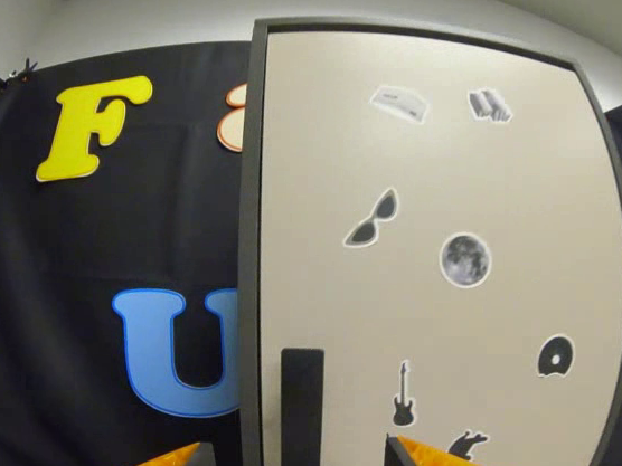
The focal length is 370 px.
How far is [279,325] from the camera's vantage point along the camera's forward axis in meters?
0.238

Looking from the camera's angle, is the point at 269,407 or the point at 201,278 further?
the point at 201,278

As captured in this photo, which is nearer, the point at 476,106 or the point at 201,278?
the point at 476,106

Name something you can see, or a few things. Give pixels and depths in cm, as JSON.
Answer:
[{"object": "cabinet", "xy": [436, 320], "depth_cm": 23.7}, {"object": "dark vertical handle", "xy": [301, 422], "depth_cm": 22.3}]

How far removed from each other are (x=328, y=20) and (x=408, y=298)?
0.293 metres

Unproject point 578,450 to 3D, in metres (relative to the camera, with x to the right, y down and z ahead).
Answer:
(0.254, 0.213, 0.209)

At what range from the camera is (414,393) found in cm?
22.7

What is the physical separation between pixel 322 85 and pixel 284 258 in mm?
162

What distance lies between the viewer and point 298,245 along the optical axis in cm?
24.8

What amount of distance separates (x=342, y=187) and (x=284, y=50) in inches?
6.15

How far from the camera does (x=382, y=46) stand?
0.284 metres

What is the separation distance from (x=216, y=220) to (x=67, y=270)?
0.341 metres

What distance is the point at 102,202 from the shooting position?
67.6cm

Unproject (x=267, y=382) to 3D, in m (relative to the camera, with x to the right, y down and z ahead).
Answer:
(-0.029, 0.117, 0.230)

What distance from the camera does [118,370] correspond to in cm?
60.8

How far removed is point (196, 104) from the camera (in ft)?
2.439

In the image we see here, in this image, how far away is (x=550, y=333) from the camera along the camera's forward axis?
0.763ft
